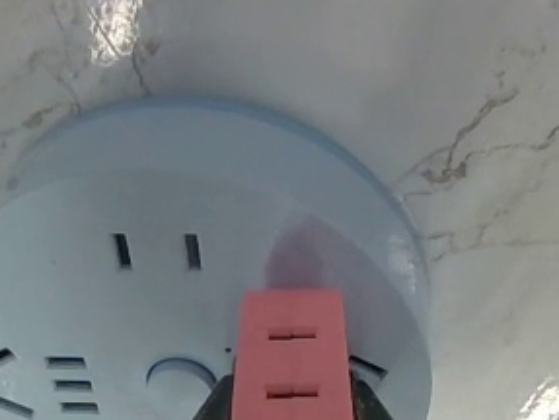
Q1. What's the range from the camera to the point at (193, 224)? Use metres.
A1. Roughly 0.131 metres

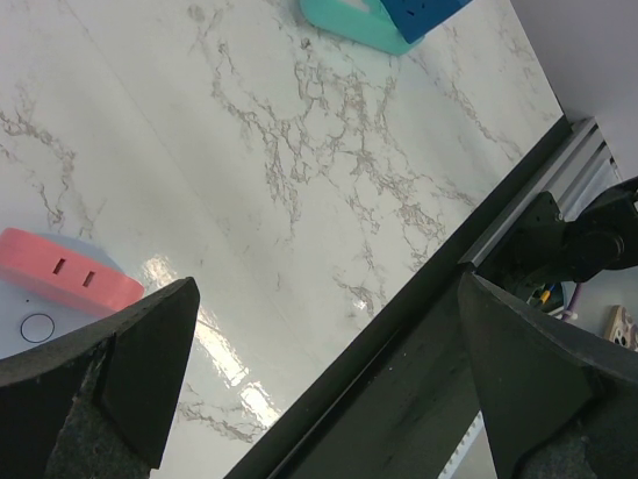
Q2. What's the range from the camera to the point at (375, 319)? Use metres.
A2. Roughly 0.397 metres

